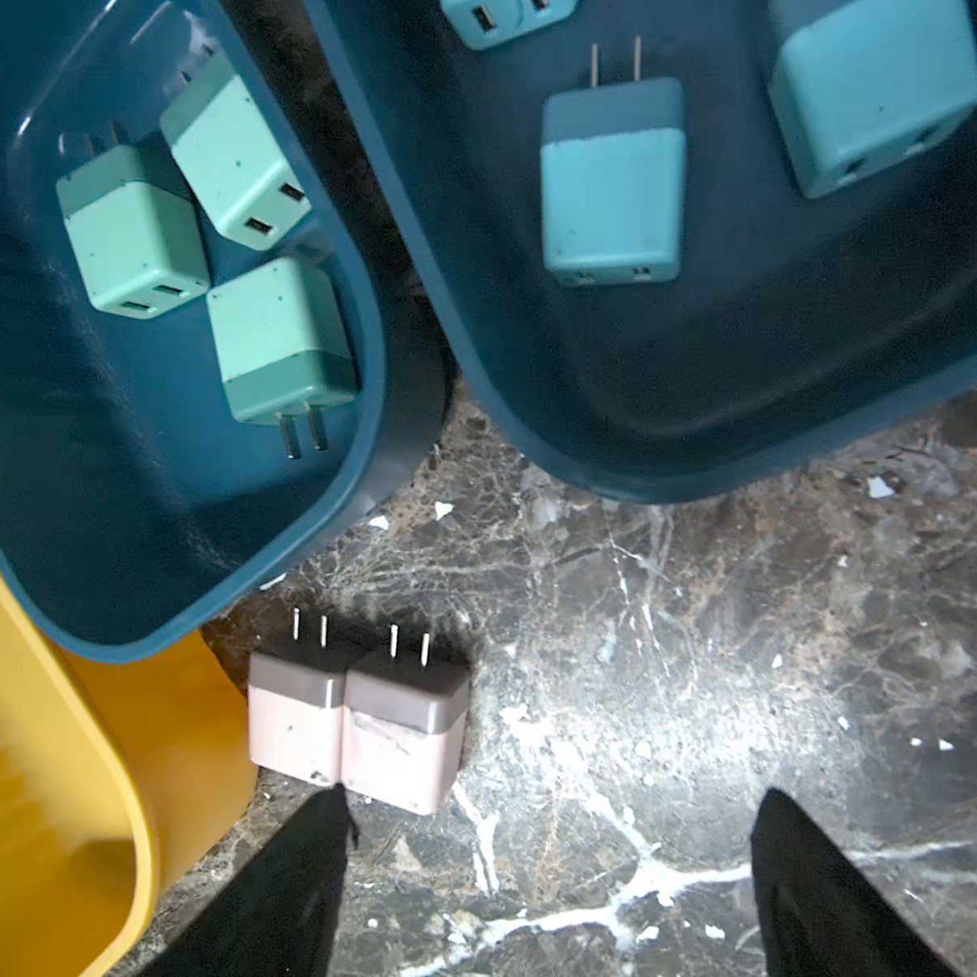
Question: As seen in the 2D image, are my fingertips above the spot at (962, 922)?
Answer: Yes

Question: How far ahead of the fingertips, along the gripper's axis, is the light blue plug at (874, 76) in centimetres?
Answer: 10 cm

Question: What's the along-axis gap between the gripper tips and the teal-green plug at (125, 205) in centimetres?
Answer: 16 cm

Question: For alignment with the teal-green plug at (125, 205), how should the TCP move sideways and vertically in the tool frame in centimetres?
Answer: Left 16 cm, up 9 cm

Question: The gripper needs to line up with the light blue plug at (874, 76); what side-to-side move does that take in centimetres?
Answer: Right 8 cm

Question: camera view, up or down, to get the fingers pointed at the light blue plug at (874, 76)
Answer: Up

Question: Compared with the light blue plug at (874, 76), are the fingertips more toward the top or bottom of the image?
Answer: Bottom

